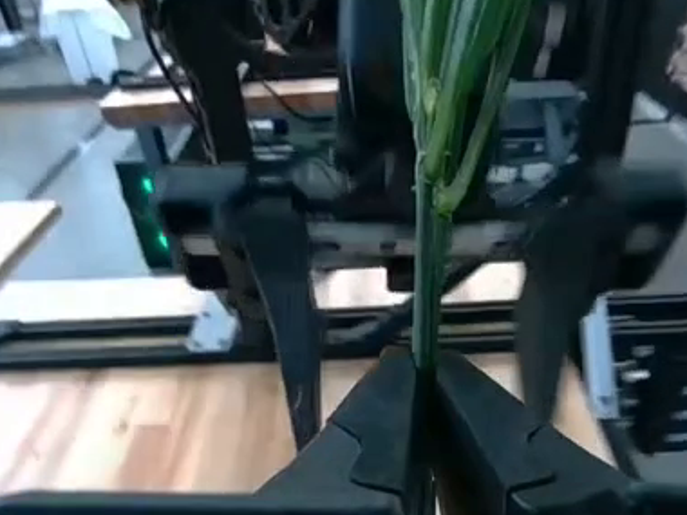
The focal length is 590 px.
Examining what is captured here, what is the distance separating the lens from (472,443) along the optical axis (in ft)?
0.229

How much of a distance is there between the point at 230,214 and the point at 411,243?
0.067 m

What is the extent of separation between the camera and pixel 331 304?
2.495 ft

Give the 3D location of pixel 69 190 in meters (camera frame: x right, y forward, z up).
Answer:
(-1.433, 3.139, 0.349)

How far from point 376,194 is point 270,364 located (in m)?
0.524

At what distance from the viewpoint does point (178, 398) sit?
66.7 cm

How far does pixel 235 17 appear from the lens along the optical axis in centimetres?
50.4

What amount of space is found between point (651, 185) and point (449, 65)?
0.466 ft

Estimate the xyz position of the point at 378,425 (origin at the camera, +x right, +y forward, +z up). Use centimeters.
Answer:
(0.4, 7.3, -2.1)

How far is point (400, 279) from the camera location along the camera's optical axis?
231mm

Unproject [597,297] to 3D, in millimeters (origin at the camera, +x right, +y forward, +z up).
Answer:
(89, 201, -14)

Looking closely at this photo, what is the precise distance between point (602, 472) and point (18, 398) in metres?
0.755

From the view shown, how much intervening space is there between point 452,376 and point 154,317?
28.97 inches

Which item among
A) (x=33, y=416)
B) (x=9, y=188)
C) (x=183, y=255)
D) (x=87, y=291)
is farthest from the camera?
(x=9, y=188)

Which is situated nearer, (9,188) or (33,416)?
(33,416)

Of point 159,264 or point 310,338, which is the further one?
point 159,264

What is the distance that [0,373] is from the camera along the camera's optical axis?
2.372 feet

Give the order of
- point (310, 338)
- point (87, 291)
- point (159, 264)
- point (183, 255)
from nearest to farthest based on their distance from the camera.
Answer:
point (310, 338)
point (183, 255)
point (87, 291)
point (159, 264)

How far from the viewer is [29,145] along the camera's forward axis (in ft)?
12.141

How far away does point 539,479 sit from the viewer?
59 millimetres

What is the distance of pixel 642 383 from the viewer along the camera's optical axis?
2.291ft

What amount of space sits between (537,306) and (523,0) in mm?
128

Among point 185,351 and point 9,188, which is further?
point 9,188
